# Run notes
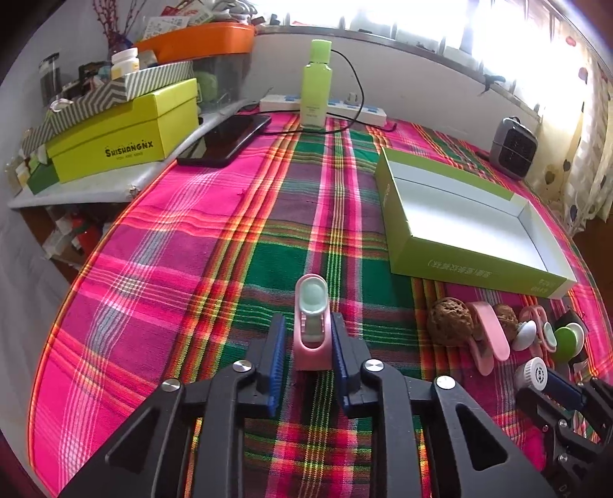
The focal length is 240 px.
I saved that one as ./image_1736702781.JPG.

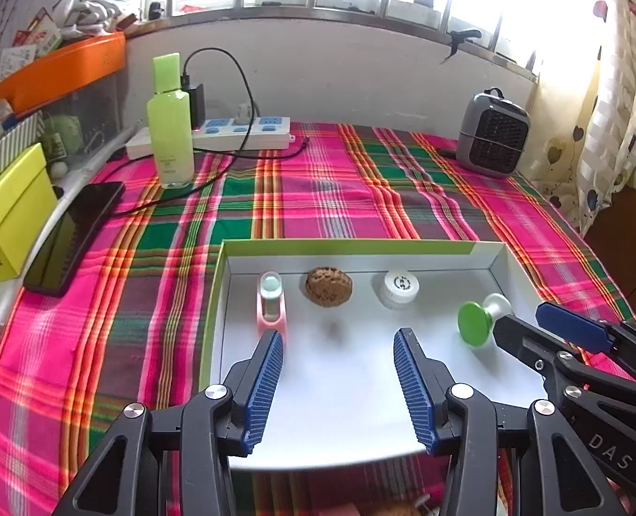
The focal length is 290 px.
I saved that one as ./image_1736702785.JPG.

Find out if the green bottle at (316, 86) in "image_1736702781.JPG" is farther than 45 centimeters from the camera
no
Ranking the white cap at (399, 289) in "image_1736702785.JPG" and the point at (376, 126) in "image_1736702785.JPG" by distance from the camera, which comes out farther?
Between the white cap at (399, 289) in "image_1736702785.JPG" and the point at (376, 126) in "image_1736702785.JPG", the more distant from the lens is the point at (376, 126) in "image_1736702785.JPG".
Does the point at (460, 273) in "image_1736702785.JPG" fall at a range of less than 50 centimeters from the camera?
yes
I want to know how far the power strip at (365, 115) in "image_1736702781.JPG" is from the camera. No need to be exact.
The image puts the power strip at (365, 115) in "image_1736702781.JPG" at a depth of 38 centimeters.
